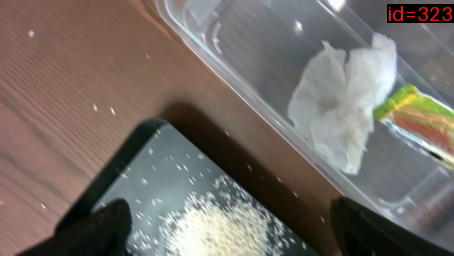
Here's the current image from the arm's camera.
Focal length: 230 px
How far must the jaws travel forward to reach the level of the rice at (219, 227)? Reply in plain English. The along-axis distance from the fingertips to the rice at (219, 227) works out to 12.1 centimeters.
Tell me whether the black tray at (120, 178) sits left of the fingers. yep
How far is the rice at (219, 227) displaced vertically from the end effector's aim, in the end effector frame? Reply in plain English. On the wrist cam picture, the rice at (219, 227) is away from where the fingers aim, vertically, by 15.2 centimeters down.
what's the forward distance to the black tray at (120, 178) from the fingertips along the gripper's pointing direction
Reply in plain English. The axial distance from the jaws to the black tray at (120, 178) is 14.9 centimeters.
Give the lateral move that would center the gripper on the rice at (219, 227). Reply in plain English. Centering the tool tip on the rice at (219, 227) calls for a sideways translation of 1.0 centimeters left.
